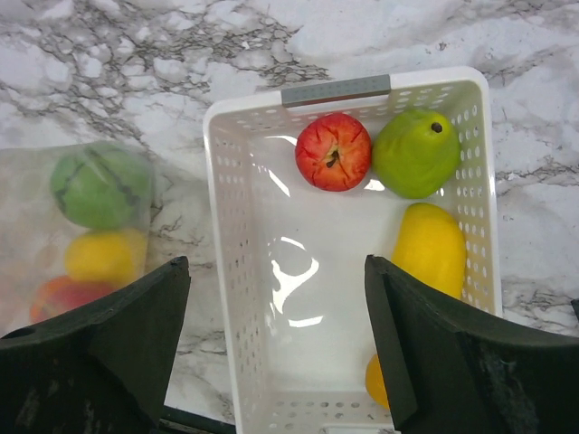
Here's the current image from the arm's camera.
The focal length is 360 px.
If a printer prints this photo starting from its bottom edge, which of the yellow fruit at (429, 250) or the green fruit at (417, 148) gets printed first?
The yellow fruit.

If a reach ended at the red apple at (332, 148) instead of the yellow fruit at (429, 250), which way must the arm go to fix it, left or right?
Right.

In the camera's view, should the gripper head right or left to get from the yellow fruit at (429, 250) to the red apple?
Left.

